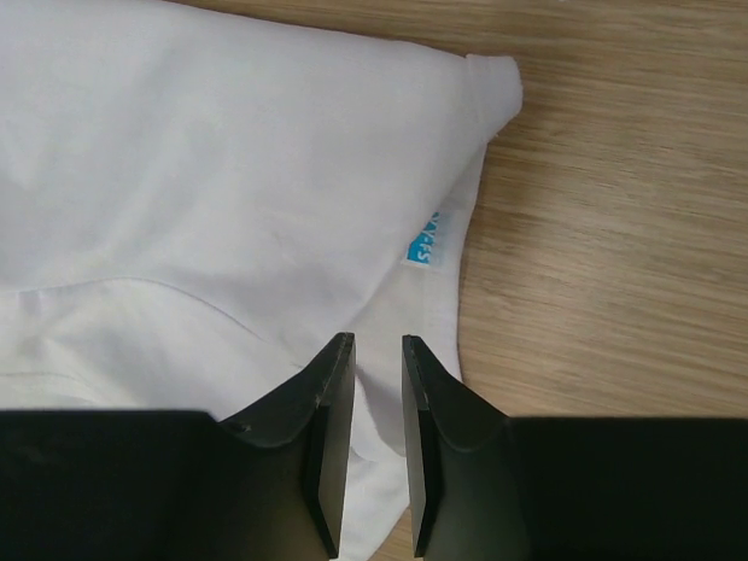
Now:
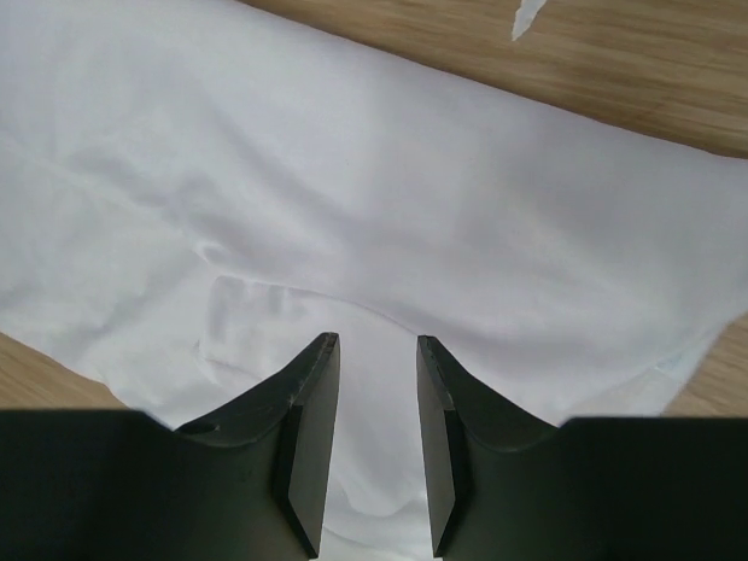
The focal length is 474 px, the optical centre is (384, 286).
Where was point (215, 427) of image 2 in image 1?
on the gripper
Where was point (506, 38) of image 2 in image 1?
out of view
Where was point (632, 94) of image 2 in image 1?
out of view
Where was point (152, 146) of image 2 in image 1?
out of view
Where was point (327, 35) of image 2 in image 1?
out of view
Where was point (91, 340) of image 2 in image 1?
out of view
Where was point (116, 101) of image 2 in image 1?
out of view
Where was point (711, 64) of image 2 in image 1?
out of view
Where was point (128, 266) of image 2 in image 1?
out of view
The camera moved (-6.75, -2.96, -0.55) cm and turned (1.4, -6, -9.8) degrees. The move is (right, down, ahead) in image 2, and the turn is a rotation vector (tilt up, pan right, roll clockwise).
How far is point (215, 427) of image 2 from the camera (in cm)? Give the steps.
Same point in image 1: it moves with the camera, so can't triangulate
Estimated depth: about 7.4 cm
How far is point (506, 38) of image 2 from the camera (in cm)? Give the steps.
Same point in image 1: out of view, so can't triangulate
Estimated depth: about 17.7 cm
